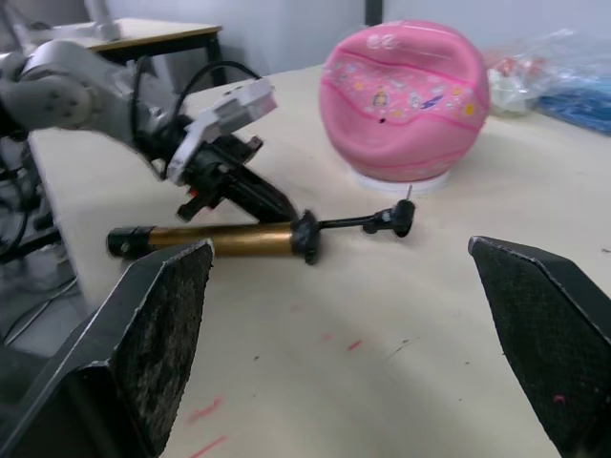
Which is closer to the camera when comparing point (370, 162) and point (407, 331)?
point (407, 331)

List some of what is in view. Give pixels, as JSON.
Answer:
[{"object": "white ring", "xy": [426, 184]}]

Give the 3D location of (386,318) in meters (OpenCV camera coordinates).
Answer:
(0.054, 0.061, 0.247)

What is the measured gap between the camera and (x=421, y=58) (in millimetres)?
351

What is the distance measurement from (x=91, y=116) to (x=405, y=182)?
0.951ft

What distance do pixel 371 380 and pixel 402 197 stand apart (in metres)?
0.215

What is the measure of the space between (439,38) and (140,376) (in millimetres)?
377

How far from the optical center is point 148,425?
0.206 ft

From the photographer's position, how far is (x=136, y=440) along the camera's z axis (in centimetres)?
6.0

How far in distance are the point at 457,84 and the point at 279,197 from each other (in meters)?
0.185

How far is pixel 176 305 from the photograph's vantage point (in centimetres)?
7.6

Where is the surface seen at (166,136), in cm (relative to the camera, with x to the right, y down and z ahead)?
(-11.1, -7.2, 30.1)

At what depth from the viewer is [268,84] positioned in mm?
299

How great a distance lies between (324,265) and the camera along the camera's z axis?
29.5 centimetres

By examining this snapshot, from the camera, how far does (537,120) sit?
0.543 meters

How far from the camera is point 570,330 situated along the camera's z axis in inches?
2.55

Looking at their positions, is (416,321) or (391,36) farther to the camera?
(391,36)

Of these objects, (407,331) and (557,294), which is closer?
(557,294)
